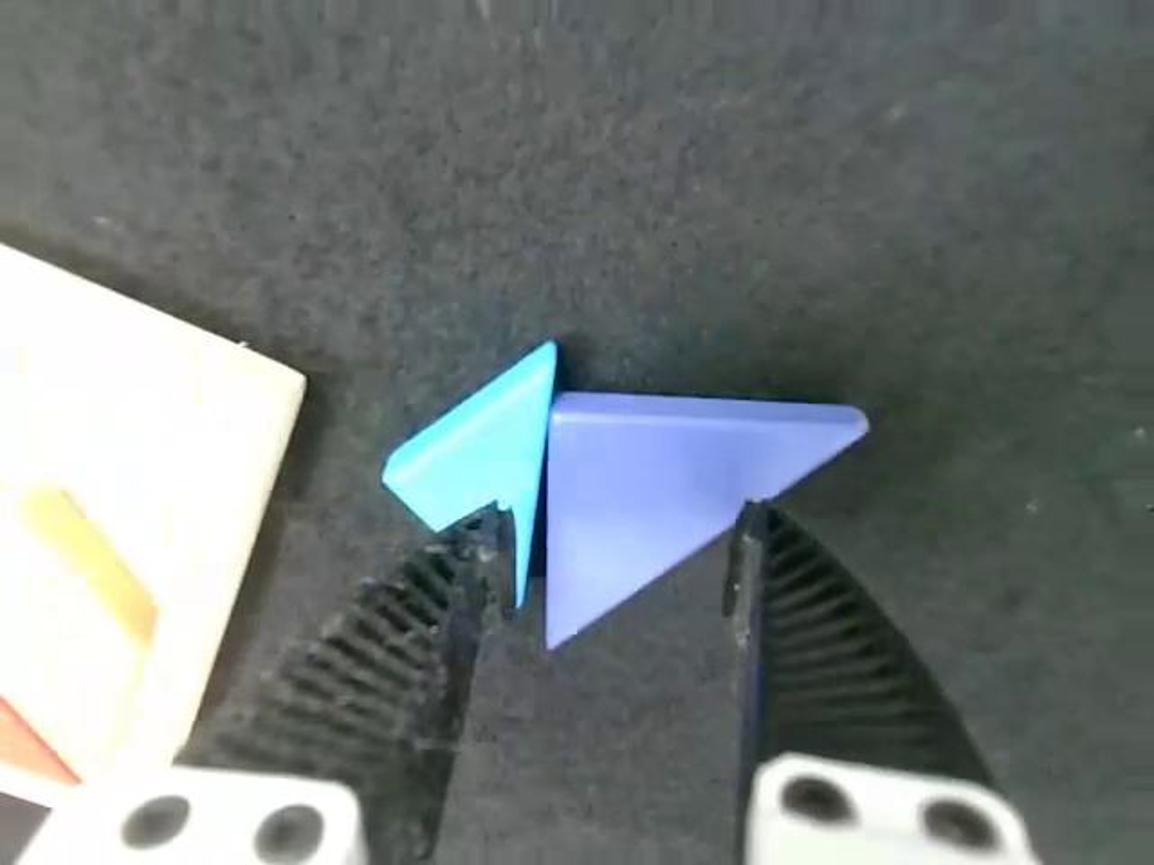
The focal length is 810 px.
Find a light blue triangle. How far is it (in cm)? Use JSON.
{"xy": [473, 460], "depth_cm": 12.8}
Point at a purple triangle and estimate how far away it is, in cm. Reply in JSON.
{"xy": [659, 476], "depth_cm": 12.8}
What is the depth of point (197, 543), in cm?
14.4
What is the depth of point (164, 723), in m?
0.162
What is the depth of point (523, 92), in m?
0.111
